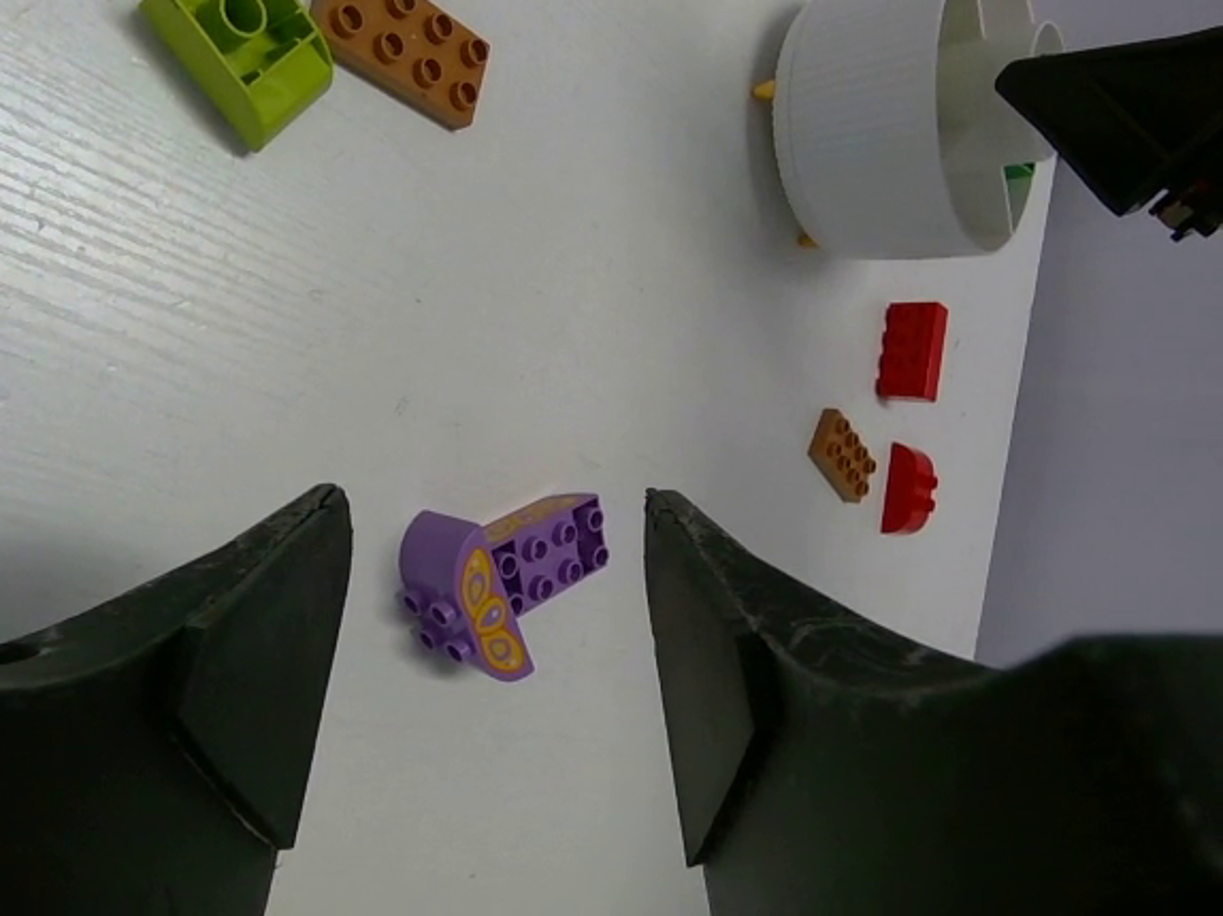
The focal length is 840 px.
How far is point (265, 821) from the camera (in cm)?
10.1
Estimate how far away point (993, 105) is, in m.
0.376
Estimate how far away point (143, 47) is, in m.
0.226
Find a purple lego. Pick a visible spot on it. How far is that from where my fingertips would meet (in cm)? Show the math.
Where the fingertips would meet: at (495, 507), depth ≈ 14.9 cm
Purple lego: at (471, 580), depth ≈ 27.9 cm
Ahead = object depth - fingertip depth = 27.9 - 14.9 = 13.0 cm
Right of the fingertips ≈ -1.2 cm
Down from the fingertips ≈ 3.9 cm
Distance = sqrt(ahead^2 + right^2 + down^2) = sqrt(13.0^2 + (-1.2)^2 + 3.9^2) = 13.6 cm
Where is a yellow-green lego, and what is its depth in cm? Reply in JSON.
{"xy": [231, 15], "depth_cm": 22.9}
